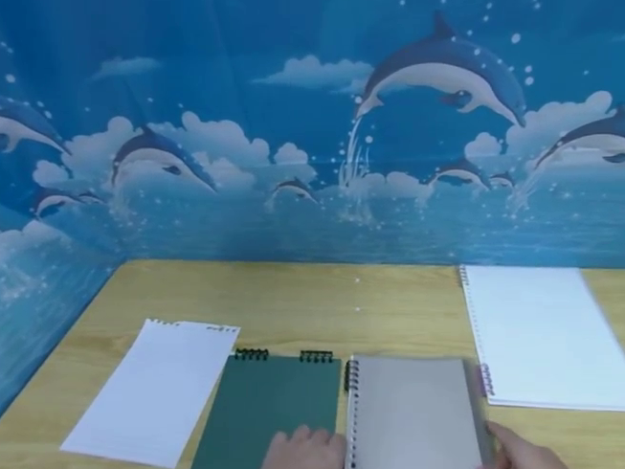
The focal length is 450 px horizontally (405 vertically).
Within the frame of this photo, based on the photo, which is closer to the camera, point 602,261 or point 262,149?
point 262,149

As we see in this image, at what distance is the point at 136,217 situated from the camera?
74.6 cm

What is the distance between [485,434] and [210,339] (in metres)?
0.373

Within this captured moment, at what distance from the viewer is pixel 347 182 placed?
2.040 ft

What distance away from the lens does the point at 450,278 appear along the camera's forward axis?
702mm

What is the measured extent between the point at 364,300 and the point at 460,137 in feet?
0.976

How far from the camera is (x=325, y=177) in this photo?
0.621 meters

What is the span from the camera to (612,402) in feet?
1.661

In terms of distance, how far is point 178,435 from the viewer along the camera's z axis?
0.531m

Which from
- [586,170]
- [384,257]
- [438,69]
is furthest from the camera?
[384,257]

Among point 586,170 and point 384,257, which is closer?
point 586,170

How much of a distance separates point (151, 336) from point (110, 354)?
0.057 m

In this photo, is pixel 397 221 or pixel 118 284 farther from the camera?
pixel 118 284

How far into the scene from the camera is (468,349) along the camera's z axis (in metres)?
0.582

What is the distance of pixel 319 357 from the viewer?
597 millimetres

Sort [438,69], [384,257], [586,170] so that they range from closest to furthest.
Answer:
[438,69], [586,170], [384,257]

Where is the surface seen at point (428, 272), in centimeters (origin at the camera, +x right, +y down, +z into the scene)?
(18.7, 6.8, 72.1)

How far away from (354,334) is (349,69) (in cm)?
37.7

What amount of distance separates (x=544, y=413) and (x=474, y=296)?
20.4 centimetres

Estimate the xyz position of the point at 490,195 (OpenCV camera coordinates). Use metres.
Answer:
(0.245, -0.060, 0.610)

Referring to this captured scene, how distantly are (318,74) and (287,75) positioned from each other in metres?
0.035

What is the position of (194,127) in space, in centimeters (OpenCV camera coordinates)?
(-15.2, -15.3, 59.2)

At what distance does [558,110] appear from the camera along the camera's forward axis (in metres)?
0.511
